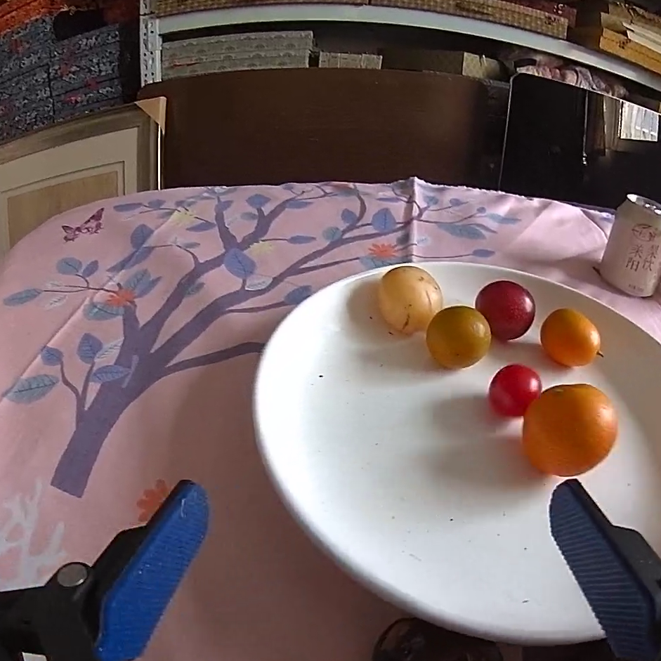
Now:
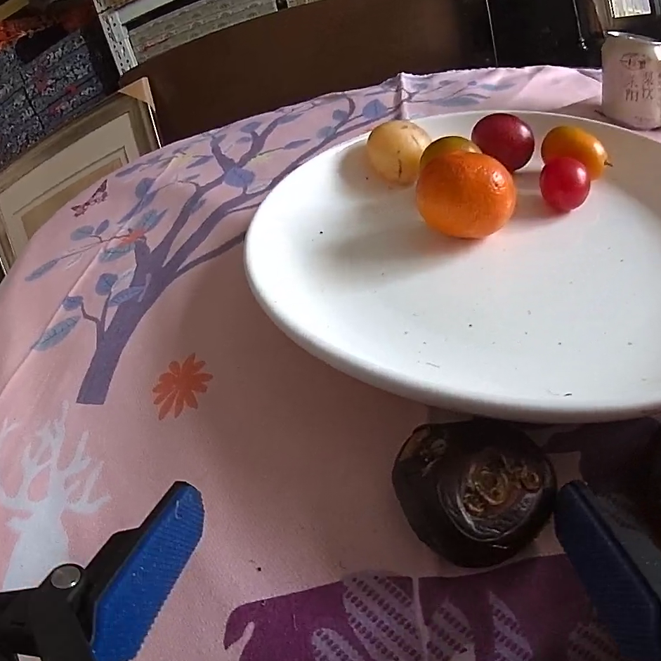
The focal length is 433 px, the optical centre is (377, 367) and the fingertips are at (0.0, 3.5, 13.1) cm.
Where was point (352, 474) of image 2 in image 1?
[332, 642]
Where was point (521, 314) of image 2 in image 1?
[497, 513]
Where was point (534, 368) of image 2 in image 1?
[499, 571]
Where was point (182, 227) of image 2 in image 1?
[176, 309]
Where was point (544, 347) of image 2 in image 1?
[512, 551]
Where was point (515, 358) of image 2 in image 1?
[485, 559]
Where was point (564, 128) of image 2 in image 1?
[567, 311]
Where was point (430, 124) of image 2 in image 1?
[442, 275]
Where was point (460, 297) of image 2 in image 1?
[445, 485]
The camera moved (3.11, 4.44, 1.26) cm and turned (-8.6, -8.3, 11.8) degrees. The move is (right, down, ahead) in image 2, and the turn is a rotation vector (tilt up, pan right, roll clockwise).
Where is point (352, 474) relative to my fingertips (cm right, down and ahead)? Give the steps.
In image 1: (332, 642)
Lens distortion: large, but it mostly cancels out here
Corrected for the turn = (332, 642) rotated by (8.6, 8.3, -11.8) degrees = (442, 556)
Shift in x = 442 − 352 = 90 px
Pixels from centre = 442 − 377 = 65 px
Depth = (focal length × move right − pixels from centre × move ahead) / shift = (433 × 3.11 − 65 × 1.26) / 90 = (1346.63 − 81.9) / 90 = 1264.73 / 90 = 14.1 cm
Right of the camera = (x − centre x) × depth / focal length = (352 − 377) × 14.1 / 433 = -0.8 cm
Down from the camera = (y − centre y) × depth / focal length = (474 − 367) × 14.1 / 433 = 3.5 cm
From the fingertips = (right, down, depth) − fingertips = (-0.8, 3.5, 14.1) − (0.0, 3.5, 13.1) = (-0.8, 0.0, 1.0) cm
If I closed now, would that point be between the fingertips? maybe
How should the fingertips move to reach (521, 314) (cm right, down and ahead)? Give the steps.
In image 1: (497, 513)
Lens distortion: too large to triangulate
Depth ≈ 16.5 cm
Right of the camera ≈ 5.7 cm
Down from the camera ≈ -2.1 cm
From the fingertips = (right, down, depth) − fingertips = (5.7, -2.1, 16.5) − (0.0, 3.5, 13.1) = (5.7, -5.6, 3.4) cm
If I closed now, would that point be between the fingertips? no
